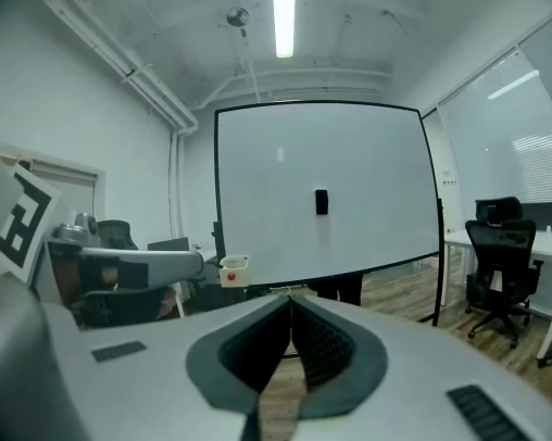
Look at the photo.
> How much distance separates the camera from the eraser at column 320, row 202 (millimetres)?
681
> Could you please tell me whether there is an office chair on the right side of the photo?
Yes, there is a black office chair on the right.
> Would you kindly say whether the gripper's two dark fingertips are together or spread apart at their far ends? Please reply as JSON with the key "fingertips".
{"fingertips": "together"}
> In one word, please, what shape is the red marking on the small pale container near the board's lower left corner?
Round
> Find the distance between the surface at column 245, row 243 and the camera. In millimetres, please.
727
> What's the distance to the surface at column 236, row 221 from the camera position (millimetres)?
728
